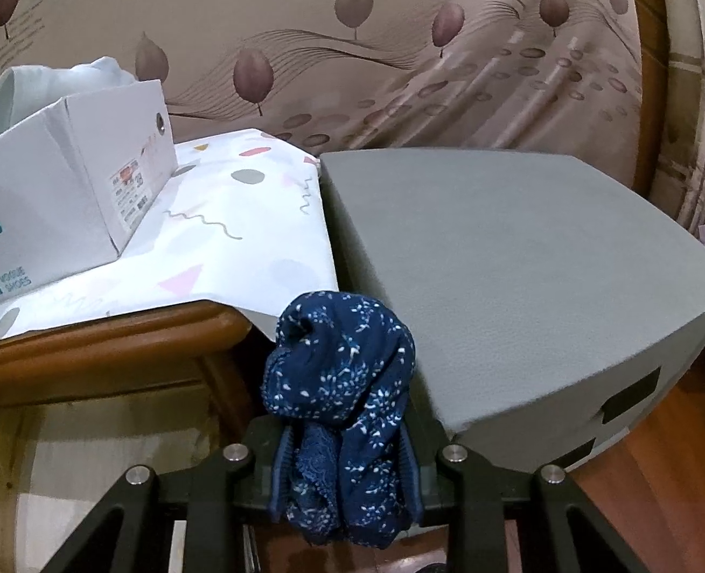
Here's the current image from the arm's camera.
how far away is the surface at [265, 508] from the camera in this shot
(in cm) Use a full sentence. The distance from the camera to the surface at [265, 508] is 5.9 cm.
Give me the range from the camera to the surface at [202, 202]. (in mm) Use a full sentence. The surface at [202, 202] is at a depth of 227 mm.
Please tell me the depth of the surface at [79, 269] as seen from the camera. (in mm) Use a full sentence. The surface at [79, 269] is at a depth of 165 mm.
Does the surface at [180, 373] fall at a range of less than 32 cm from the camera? yes
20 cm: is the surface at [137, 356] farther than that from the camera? no
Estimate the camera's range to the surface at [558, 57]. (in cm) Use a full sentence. Relative to the camera, the surface at [558, 57] sits at a depth of 37.7 cm.
